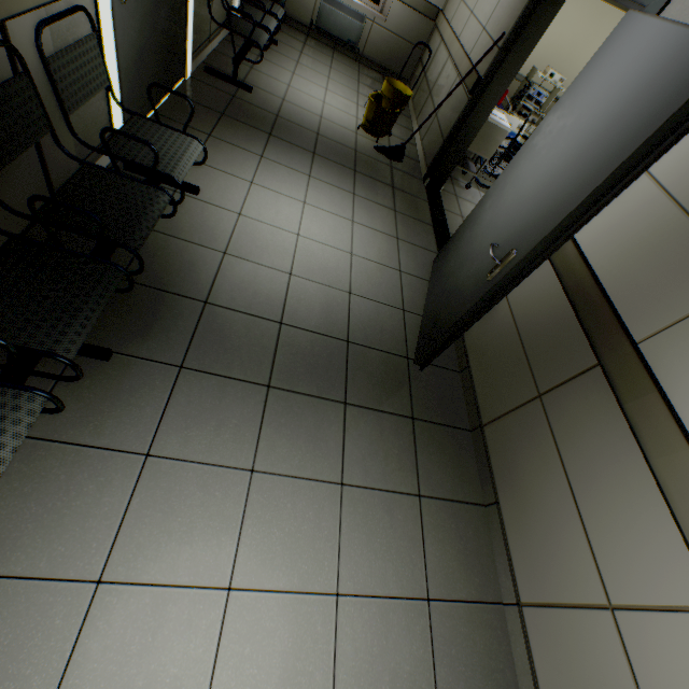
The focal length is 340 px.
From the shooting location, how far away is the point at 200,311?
2.19m

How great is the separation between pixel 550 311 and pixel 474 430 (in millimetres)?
947

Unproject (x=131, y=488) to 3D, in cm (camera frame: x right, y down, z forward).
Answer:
(-96, 65, 155)

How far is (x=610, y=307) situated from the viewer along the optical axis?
1.73 meters

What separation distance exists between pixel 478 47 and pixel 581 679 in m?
5.63

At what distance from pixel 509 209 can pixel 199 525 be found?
2553 mm

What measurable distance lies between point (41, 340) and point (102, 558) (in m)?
0.90

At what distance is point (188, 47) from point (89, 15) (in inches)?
81.0

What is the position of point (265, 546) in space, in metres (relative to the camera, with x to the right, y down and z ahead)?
(-0.37, 0.95, 1.63)

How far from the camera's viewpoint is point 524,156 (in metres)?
2.48

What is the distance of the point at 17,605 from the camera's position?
1.24 m

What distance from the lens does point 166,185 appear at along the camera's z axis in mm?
2699

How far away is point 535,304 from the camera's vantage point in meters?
2.26

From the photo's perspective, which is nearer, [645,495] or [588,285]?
[645,495]

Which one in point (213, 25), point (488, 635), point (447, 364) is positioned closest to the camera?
point (488, 635)

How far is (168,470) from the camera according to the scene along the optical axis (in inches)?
64.7

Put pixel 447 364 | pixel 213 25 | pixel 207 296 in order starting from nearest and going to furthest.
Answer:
1. pixel 207 296
2. pixel 447 364
3. pixel 213 25

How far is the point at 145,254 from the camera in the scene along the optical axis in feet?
7.46

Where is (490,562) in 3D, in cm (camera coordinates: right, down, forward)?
(85, 127, 201)

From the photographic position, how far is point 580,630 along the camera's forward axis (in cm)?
153

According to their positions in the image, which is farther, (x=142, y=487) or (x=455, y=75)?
(x=455, y=75)

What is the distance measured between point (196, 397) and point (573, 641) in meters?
2.14

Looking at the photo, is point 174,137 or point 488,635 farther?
point 174,137
